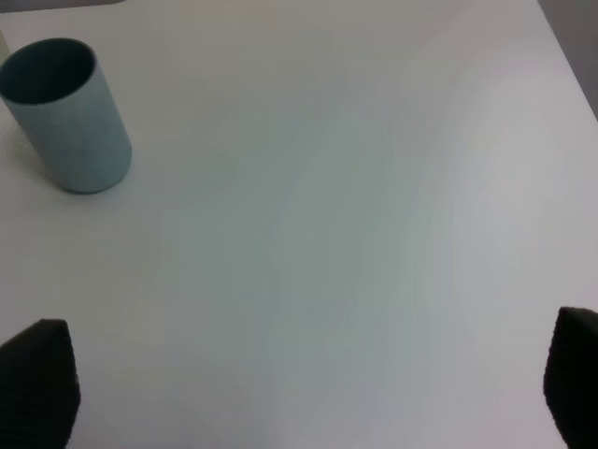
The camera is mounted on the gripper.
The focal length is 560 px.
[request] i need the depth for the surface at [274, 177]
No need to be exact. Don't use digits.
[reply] Four hundred forty-four millimetres
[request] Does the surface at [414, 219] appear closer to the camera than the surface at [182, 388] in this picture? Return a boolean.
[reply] False
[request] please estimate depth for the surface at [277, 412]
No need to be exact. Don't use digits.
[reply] Three hundred thirty-five millimetres
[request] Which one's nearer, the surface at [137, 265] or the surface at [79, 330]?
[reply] The surface at [79, 330]
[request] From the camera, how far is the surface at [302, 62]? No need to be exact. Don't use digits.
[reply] Five hundred twenty-seven millimetres
